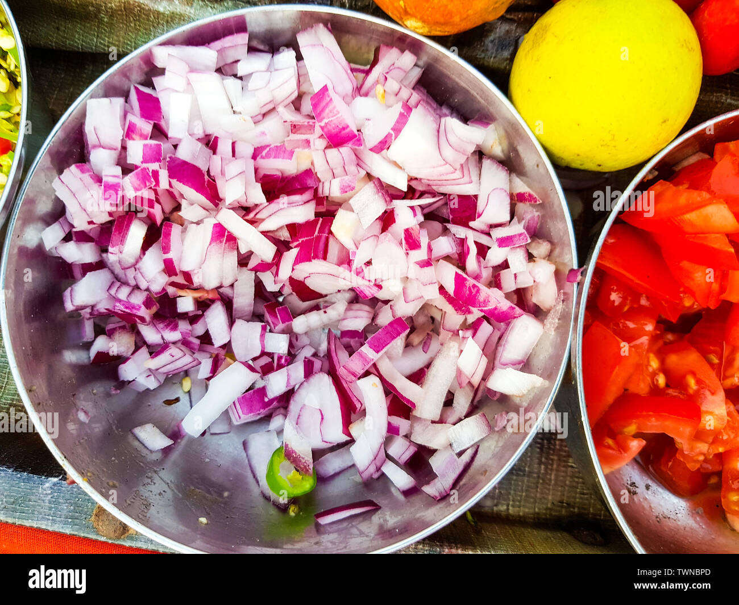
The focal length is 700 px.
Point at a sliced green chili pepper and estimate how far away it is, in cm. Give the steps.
Location: (287, 476)
Edges: (269, 462), (307, 492)
Size in pixels = sqrt((307 - 269)^2 + (492 - 462)^2) = 48 px
True size: about 1.4 cm
Depth = focal length * true size / size in pixels = 700 * 1.4 / 48 = 20.4 cm
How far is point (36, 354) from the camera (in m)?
0.19
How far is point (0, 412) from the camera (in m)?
0.24
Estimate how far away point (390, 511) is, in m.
0.20
